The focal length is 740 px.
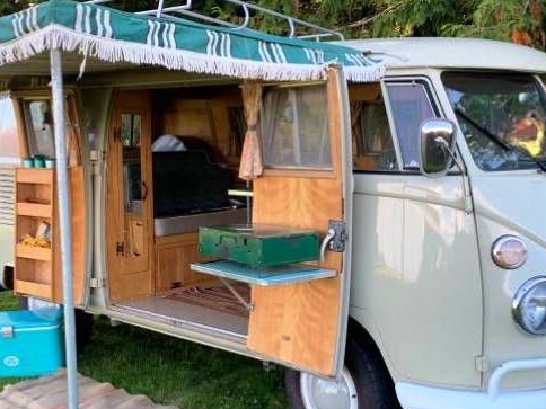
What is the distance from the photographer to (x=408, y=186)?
12.5ft

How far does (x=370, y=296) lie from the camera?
3.93 meters

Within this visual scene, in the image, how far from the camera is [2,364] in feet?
18.3

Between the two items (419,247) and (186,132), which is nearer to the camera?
(419,247)

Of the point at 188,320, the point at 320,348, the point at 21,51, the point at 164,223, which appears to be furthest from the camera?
the point at 164,223

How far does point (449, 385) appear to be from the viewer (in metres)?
3.71

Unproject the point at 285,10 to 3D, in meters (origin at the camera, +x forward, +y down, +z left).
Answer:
(7.00, -1.83, -0.12)

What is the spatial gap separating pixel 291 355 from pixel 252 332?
0.33 meters

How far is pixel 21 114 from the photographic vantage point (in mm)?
5725

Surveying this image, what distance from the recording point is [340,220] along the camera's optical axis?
3832mm

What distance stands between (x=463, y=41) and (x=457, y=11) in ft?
9.37

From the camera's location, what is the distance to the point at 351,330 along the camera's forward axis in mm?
4078

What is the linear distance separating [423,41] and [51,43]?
2132mm

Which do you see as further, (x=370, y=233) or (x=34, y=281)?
(x=34, y=281)

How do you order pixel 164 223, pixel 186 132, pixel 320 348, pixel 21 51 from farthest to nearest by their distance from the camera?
pixel 186 132 → pixel 164 223 → pixel 320 348 → pixel 21 51

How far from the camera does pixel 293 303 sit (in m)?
4.07

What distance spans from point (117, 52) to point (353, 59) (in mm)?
1259

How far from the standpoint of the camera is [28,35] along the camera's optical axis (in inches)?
125

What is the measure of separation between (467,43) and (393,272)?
141cm

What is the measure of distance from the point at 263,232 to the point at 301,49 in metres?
0.98

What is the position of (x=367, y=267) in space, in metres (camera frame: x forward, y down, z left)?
(3.94, 0.34, -0.50)

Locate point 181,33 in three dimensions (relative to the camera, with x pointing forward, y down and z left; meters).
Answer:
(3.44, -0.79, 0.42)

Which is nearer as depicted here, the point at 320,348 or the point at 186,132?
the point at 320,348
